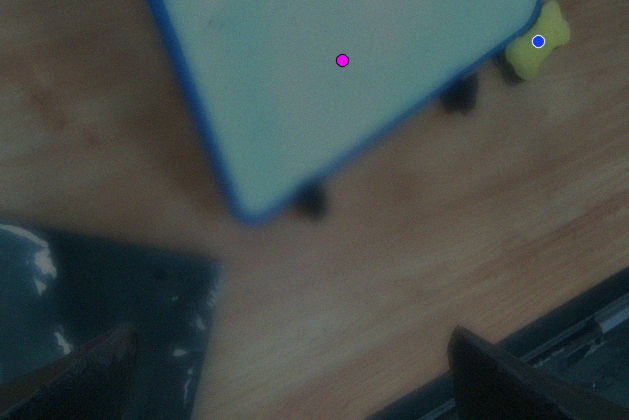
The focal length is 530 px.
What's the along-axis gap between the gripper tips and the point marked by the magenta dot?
20.3 cm.
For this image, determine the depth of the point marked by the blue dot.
42.0 cm.
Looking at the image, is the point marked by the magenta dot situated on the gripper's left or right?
Right.
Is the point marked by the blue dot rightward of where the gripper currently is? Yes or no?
Yes.
